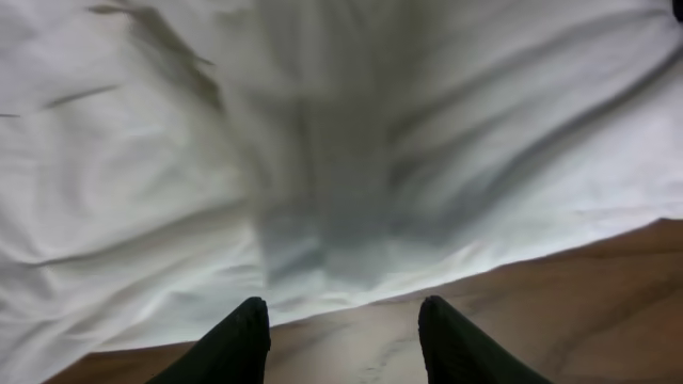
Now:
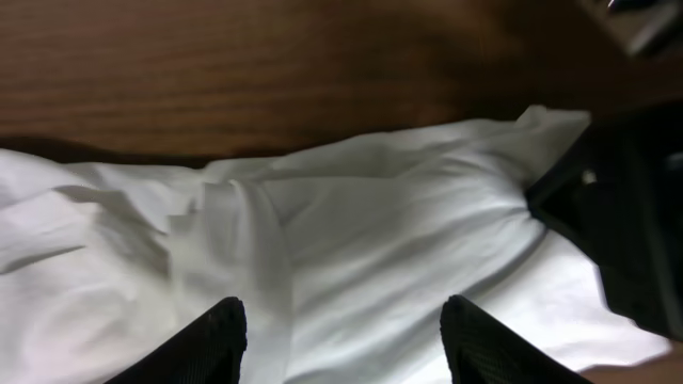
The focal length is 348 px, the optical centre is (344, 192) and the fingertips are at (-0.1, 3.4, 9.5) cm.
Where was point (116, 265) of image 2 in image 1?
[160, 100]
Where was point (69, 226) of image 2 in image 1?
[104, 59]
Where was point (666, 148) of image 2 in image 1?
out of view
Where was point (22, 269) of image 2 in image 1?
[62, 109]
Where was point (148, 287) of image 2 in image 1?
[200, 120]
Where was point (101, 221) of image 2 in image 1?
[136, 33]
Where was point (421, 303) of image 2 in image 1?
[529, 128]
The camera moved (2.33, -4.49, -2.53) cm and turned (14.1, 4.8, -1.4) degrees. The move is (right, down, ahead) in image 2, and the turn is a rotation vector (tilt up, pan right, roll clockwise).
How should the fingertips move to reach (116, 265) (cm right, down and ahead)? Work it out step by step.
Match in image 1: (160, 100)
Lens distortion: small
With the camera's turn undone = (160, 100) rotated by (-14.1, -4.8, 1.4) degrees = (130, 181)
Shift in y = 181 - 265 = -84 px
Pixels from centre = 181 - 192 = -11 px
Depth = (focal length · move down - pixels from centre · move ahead) / shift = (348 · (-4.49) - (-11) · (-2.53)) / (-84) = (-1562.52 - 27.83) / (-84) = -1590.35 / (-84) = 18.9 cm
Right of the camera ≈ -12.6 cm
Down from the camera ≈ 4.0 cm
Offset = (right, down, depth) - fingertips = (-12.6, 4.0, 18.9) - (-0.1, 3.4, 9.5) = (-12.5, 0.6, 9.4) cm
Would the fingertips close on that exact spot? no
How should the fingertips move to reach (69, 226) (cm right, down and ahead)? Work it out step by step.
Match in image 1: (104, 59)
Lens distortion: small
With the camera's turn undone = (104, 59) rotated by (-14.1, -4.8, 1.4) degrees = (78, 139)
Shift in y = 139 - 226 = -87 px
Pixels from centre = 139 - 192 = -53 px
Depth = (focal length · move down - pixels from centre · move ahead) / shift = (348 · (-4.49) - (-53) · (-2.53)) / (-87) = (-1562.52 - 134.09) / (-87) = -1696.61 / (-87) = 19.5 cm
Right of the camera ≈ -15.7 cm
Down from the camera ≈ 1.9 cm
Offset = (right, down, depth) - fingertips = (-15.7, 1.9, 19.5) - (-0.1, 3.4, 9.5) = (-15.6, -1.5, 10.0) cm
Would the fingertips close on that exact spot? no
